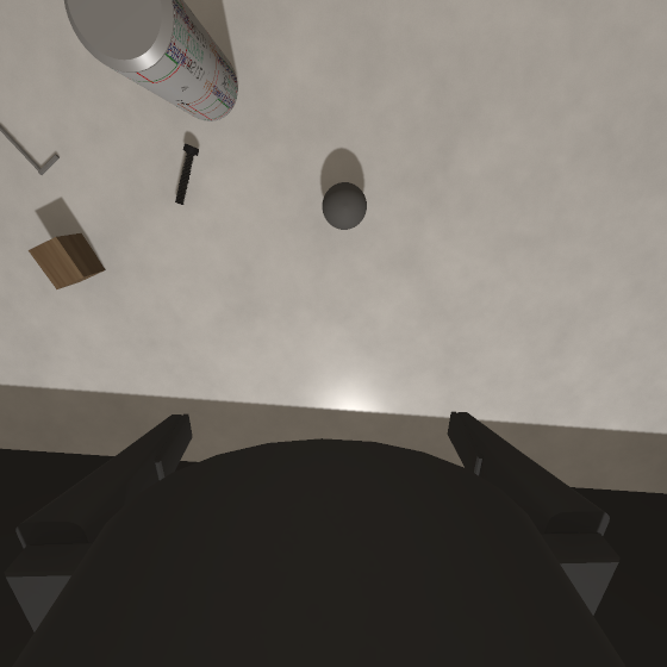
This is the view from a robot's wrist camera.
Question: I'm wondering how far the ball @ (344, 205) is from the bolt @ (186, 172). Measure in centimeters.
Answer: ~14.6 centimeters

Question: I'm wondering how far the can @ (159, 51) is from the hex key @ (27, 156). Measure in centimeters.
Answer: ~22.6 centimeters

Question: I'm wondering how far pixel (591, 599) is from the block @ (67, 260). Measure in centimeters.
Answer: ~39.6 centimeters

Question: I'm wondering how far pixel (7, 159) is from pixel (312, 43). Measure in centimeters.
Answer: ~28.8 centimeters

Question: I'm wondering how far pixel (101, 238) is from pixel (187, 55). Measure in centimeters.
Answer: ~21.2 centimeters

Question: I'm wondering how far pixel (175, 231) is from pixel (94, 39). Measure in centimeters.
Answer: ~17.3 centimeters

